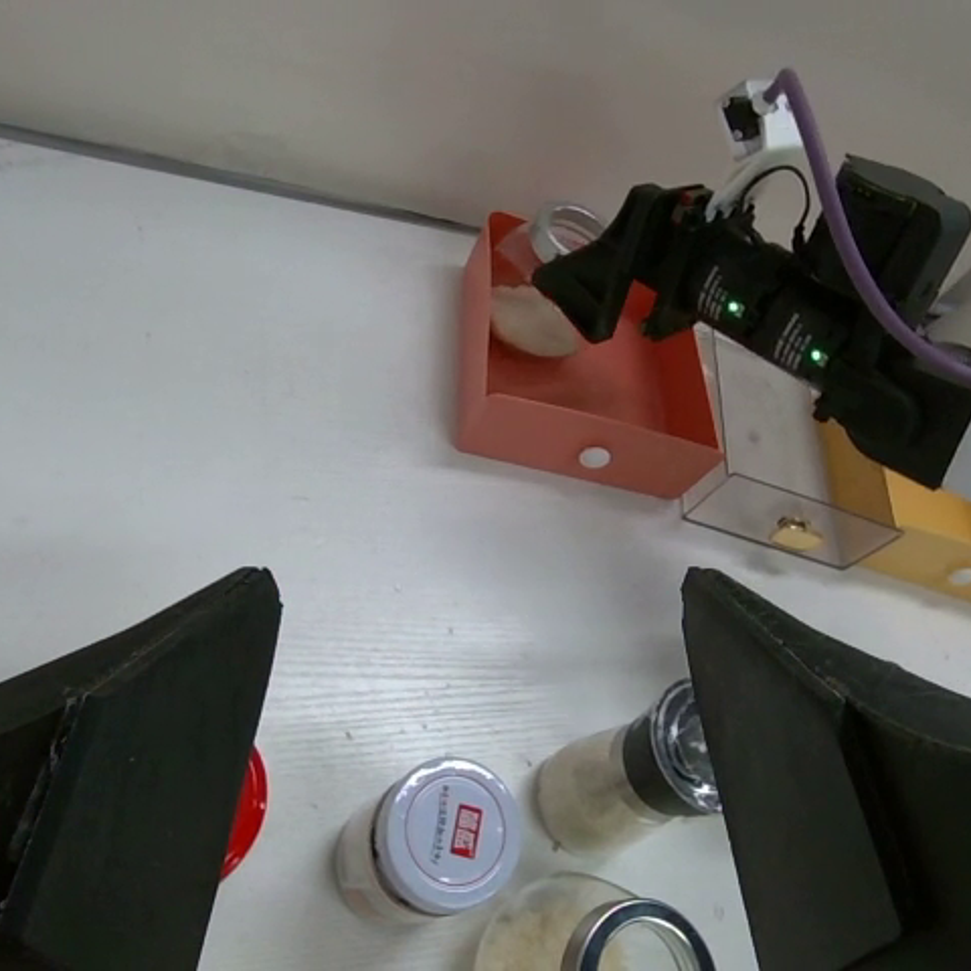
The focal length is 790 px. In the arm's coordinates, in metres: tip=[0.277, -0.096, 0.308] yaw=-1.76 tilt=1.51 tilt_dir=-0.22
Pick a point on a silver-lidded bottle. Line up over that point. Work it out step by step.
Silver-lidded bottle: pixel (618, 783)
Going straight down, the gripper lands at: (260, 863)
Offset right in the image ≈ 0.151 m
Offset up in the image ≈ 0.031 m
Image right, in the arm's axes = (cos(yaw), sin(yaw)) = (cos(-1.76), sin(-1.76)) = (-0.188, -0.982)
Image up, in the arm's axes = (-sin(yaw), cos(yaw)) = (0.982, -0.188)
Move = offset right · image right + offset up · image up = 0.151 · (-0.188, -0.982) + 0.031 · (0.982, -0.188) = (0.002, -0.154) m
Goal = tip + move = (0.277, -0.096) + (0.002, -0.154) = (0.279, -0.250) m
Distance to move = √(0.002² + (-0.154)²) = 0.154 m
Lined up before the move (within 0.02 m)? 0.154 ≥ 0.02, so no
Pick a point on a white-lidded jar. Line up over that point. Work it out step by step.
White-lidded jar: pixel (429, 850)
Going straight down, the gripper lands at: (260, 863)
Offset right in the image ≈ 0.055 m
Offset up in the image ≈ -0.007 m
Image right, in the arm's axes = (cos(yaw), sin(yaw)) = (cos(-1.76), sin(-1.76)) = (-0.188, -0.982)
Image up, in the arm's axes = (-sin(yaw), cos(yaw)) = (0.982, -0.188)
Move = offset right · image right + offset up · image up = 0.055 · (-0.188, -0.982) + (-0.007) · (0.982, -0.188) = (-0.017, -0.053) m
Goal = tip + move = (0.277, -0.096) + (-0.017, -0.053) = (0.260, -0.149) m
Distance to move = √((-0.017)² + (-0.053)²) = 0.056 m
Lined up before the move (within 0.02 m)? 0.056 ≥ 0.02, so no
